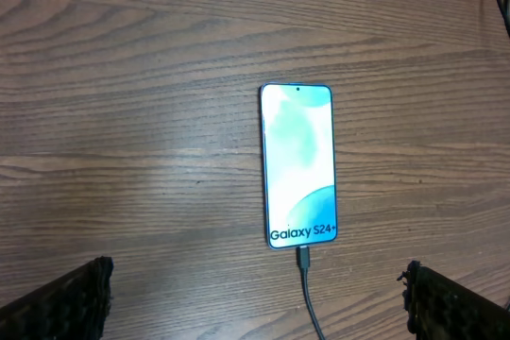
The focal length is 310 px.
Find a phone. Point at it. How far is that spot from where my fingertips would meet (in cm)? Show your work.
Where the fingertips would meet: at (260, 279), depth: about 9.5 cm
Phone: at (297, 117), depth: about 29.6 cm
Forward = object depth - fingertip depth = 29.6 - 9.5 = 20.1 cm
Right of the fingertips: about 3.4 cm
Down from the fingertips: about -8.5 cm
Distance = sqrt(forward^2 + right^2 + down^2) = sqrt(20.1^2 + 3.4^2 + (-8.5)^2) = 22.1 cm
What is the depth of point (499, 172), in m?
0.40
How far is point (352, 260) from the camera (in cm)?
32.8
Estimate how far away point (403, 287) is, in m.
0.35
